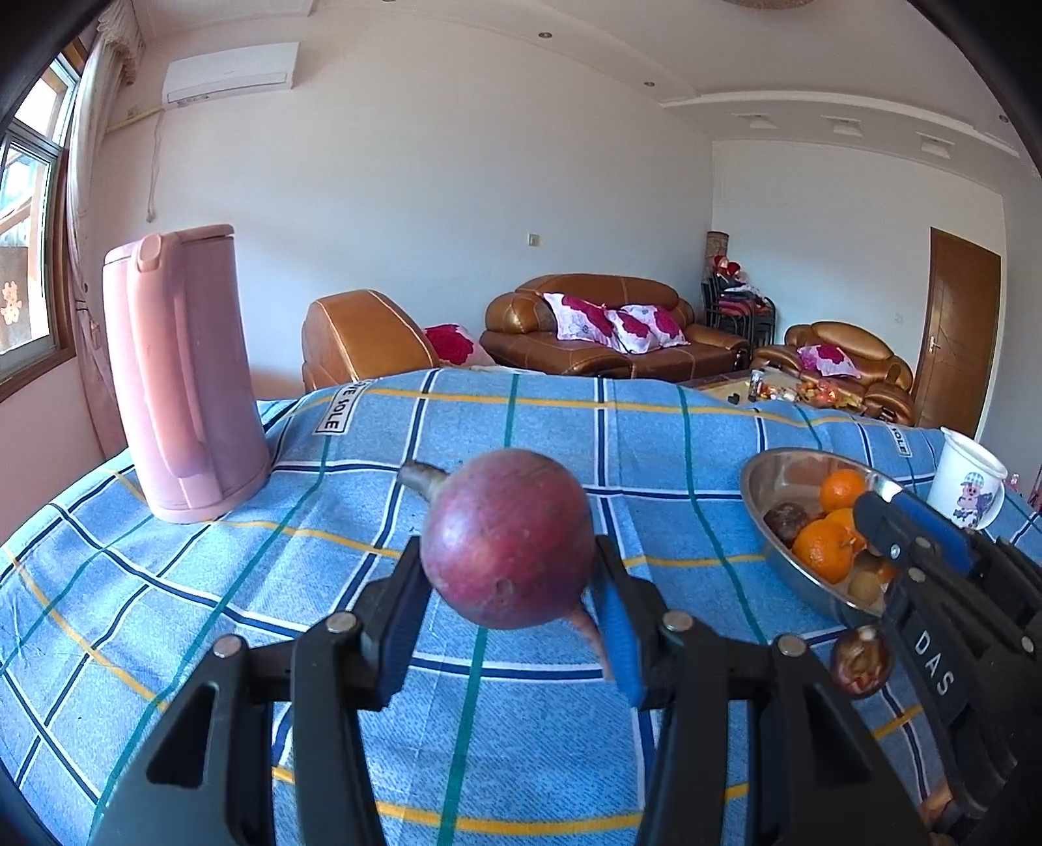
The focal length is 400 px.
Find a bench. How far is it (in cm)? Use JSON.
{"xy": [196, 619], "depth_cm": 16.3}
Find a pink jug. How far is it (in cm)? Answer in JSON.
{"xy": [180, 371], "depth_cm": 17.6}
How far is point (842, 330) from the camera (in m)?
2.560
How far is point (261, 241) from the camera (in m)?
1.698
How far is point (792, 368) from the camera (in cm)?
262.5
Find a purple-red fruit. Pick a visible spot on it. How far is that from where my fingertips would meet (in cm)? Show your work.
Where the fingertips would meet: pixel (508, 548), depth ≈ 13.1 cm
Purple-red fruit: pixel (508, 537), depth ≈ 8.5 cm
Forward = object depth − fingertip depth = 8.5 − 13.1 = -4.6 cm
Right of the fingertips ≈ 0.0 cm
Down from the fingertips ≈ -1.5 cm
Distance = √(forward² + right² + down²) = √((-4.6)² + 0.0² + (-1.5)²) = 4.8 cm
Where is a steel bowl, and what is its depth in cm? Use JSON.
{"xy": [782, 469], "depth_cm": 29.8}
